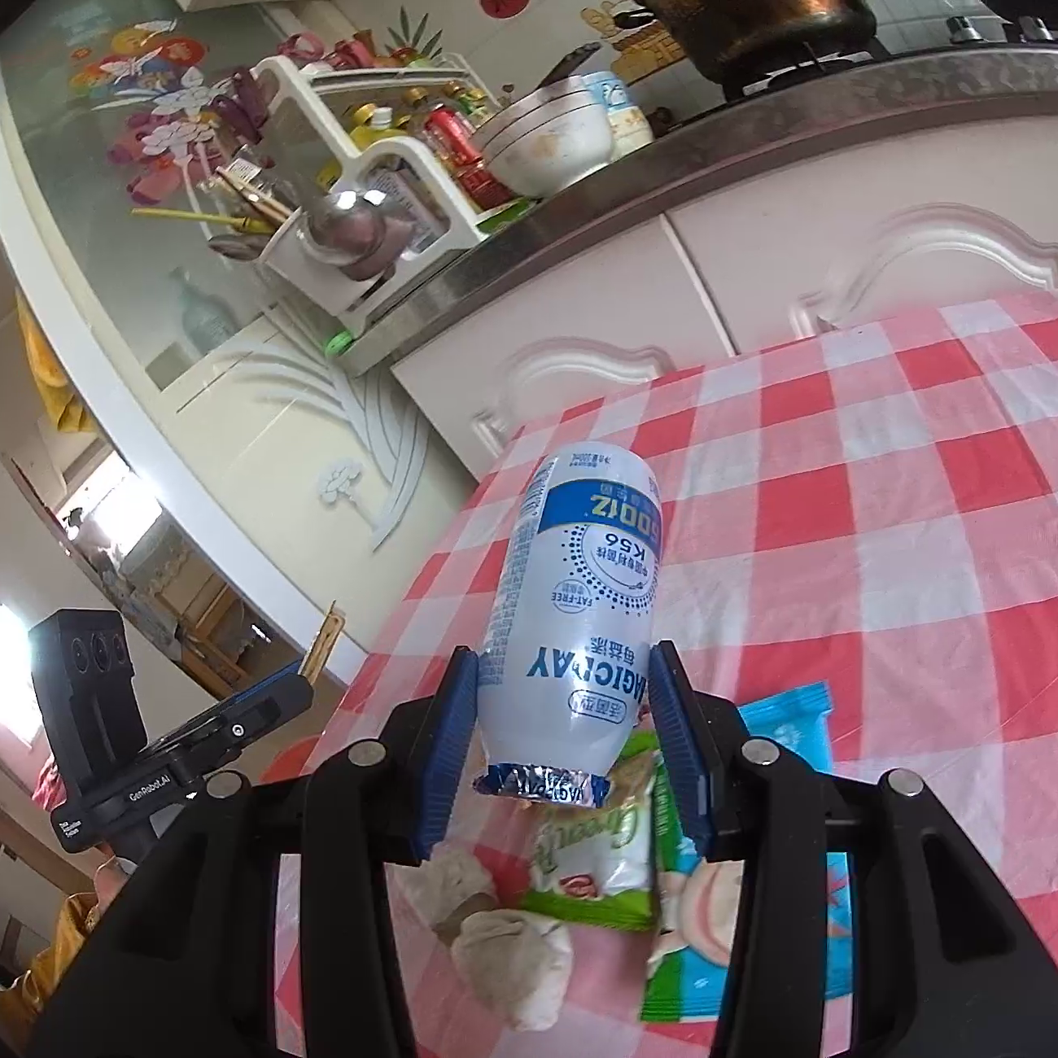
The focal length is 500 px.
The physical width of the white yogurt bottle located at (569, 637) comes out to 1.5 inches.
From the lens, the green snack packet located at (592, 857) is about 5.9 inches away.
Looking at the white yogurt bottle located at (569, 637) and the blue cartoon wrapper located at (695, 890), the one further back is the blue cartoon wrapper.
